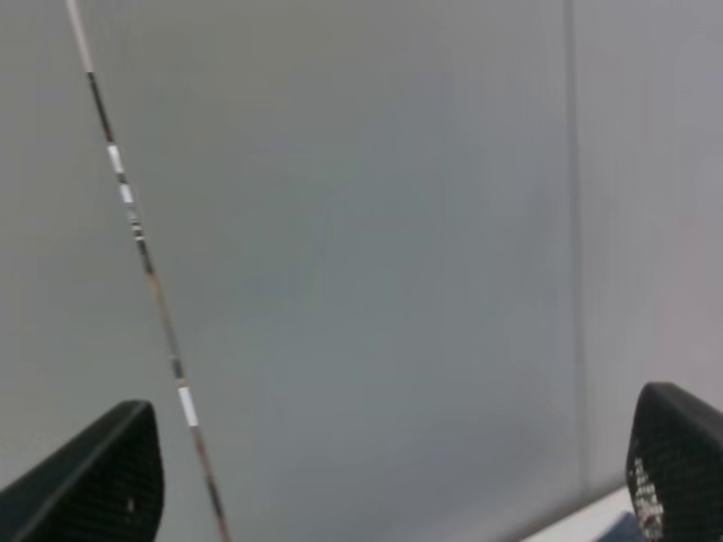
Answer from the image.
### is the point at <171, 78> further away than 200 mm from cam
yep

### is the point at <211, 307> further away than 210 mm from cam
yep

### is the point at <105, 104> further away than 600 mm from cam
nope

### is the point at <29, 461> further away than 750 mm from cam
nope

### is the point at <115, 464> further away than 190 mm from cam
nope

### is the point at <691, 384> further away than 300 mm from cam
yep

